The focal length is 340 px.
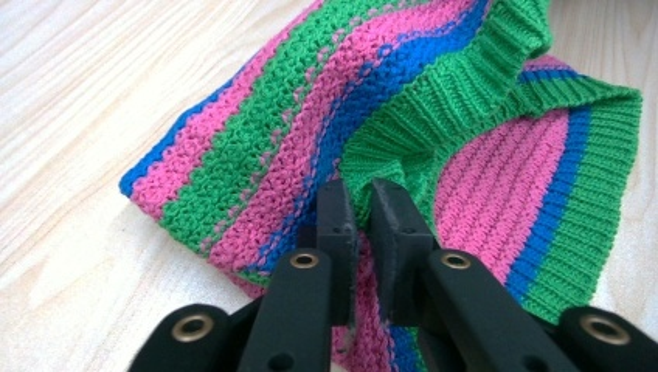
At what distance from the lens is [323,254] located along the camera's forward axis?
0.07m

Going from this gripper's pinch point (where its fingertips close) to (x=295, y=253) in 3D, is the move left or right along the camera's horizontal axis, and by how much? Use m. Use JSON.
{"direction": "left", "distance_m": 0.017}

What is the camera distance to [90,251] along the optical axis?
0.12 metres

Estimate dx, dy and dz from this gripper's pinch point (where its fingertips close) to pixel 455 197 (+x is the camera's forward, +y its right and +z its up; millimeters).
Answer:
(1, 33, 4)

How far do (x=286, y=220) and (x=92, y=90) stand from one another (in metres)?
0.14

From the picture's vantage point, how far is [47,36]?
0.18 metres

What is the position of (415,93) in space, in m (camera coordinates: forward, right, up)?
(0.086, 0.022, 0.024)

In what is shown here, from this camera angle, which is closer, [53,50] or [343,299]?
[343,299]

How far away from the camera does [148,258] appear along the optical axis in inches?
4.74

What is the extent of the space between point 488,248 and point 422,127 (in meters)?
0.04

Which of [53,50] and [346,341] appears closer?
[346,341]

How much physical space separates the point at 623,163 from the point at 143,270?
188 millimetres

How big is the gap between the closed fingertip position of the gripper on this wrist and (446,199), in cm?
3.0

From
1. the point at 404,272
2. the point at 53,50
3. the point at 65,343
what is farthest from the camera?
the point at 53,50

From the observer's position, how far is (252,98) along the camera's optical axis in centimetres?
9.2

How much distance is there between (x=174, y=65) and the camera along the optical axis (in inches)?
6.65

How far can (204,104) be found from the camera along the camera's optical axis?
9.8 centimetres

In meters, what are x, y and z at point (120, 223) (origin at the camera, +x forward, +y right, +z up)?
(0.127, -0.079, -0.014)

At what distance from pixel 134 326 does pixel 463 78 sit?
4.96 inches

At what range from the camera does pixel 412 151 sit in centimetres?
9.8

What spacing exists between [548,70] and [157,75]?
0.612ft

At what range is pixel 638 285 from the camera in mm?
113

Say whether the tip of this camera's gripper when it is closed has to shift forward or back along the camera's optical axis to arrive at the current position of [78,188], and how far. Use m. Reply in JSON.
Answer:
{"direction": "forward", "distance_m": 0.022}

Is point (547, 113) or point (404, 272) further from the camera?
point (547, 113)

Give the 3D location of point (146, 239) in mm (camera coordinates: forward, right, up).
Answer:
(124, -67, -20)

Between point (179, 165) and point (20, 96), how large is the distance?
130 millimetres

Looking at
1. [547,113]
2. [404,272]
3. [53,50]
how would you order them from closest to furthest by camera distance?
[404,272] < [547,113] < [53,50]
